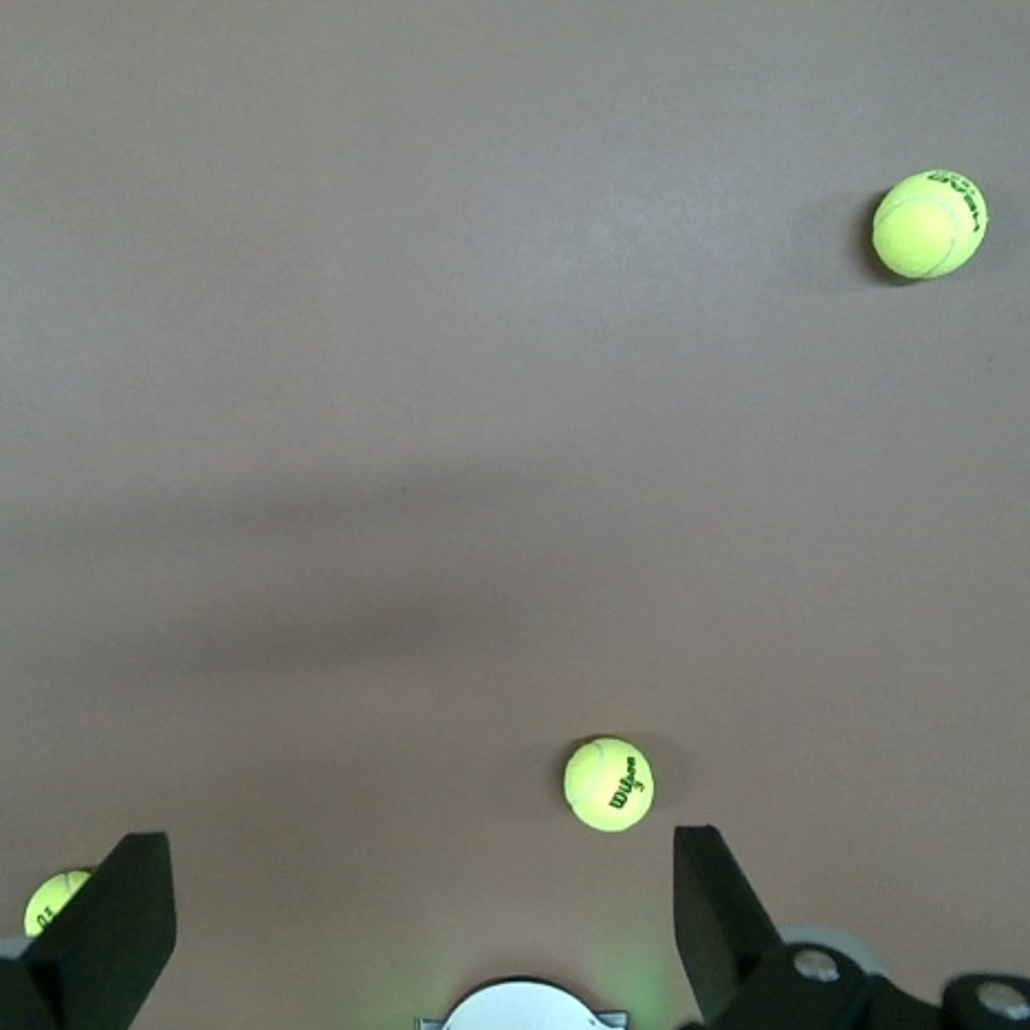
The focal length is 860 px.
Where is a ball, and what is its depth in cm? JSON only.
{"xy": [932, 218], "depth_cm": 53.0}
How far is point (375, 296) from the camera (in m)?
0.611
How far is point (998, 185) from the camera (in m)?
0.573
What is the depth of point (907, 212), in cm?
53.8
